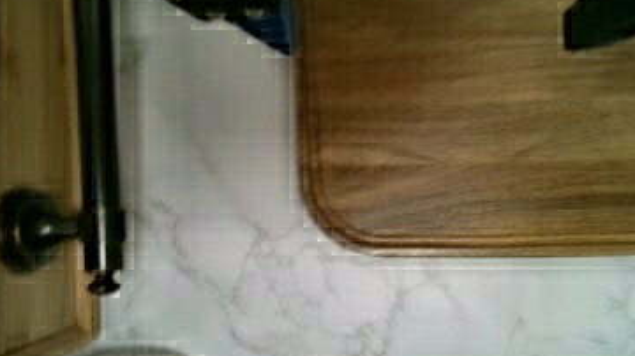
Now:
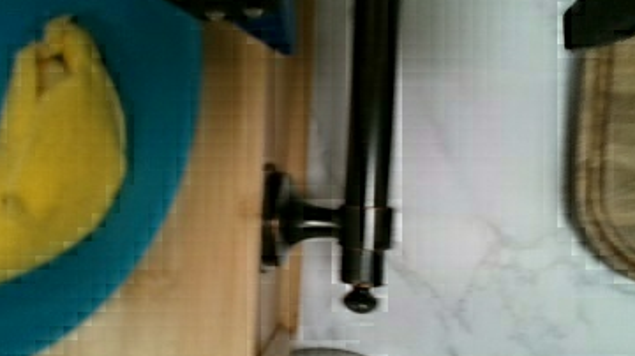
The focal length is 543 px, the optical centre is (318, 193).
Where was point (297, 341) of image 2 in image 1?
[99, 341]
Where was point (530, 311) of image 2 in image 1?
[289, 289]
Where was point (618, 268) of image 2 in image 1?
[341, 243]
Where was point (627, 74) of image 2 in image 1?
[327, 94]
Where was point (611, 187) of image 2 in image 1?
[328, 181]
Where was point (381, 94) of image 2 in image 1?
[100, 122]
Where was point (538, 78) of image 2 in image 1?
[271, 103]
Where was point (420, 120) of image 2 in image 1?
[186, 146]
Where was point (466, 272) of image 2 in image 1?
[236, 264]
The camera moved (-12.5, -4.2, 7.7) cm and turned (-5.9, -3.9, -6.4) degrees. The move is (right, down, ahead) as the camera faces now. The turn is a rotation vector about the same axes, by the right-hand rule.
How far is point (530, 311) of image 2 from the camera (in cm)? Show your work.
Match in image 1: (289, 289)
Lens distortion: small
With the camera's turn undone = (289, 289) rotated by (5.9, 3.9, 6.4) degrees = (319, 230)
Shift in x = 319 - 530 = -211 px
Pixels from centre = 319 - 318 = 1 px
Depth = (focal length * move right - pixels from centre * move ahead) / shift = (543 * (-12.5) - 1 * 7.7) / (-211) = (-6787.5 - 7.7) / (-211) = -6795.2 / (-211) = 32.2 cm
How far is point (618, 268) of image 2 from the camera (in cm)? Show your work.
Match in image 1: (341, 243)
Lens distortion: small
With the camera's turn undone = (341, 243) rotated by (5.9, 3.9, 6.4) degrees = (375, 191)
Shift in x = 375 - 618 = -243 px
Pixels from centre = 375 - 318 = 57 px
Depth = (focal length * move right - pixels from centre * move ahead) / shift = (543 * (-12.5) - 57 * 7.7) / (-243) = (-6787.5 - 438.9) / (-243) = -7226.4 / (-243) = 29.7 cm
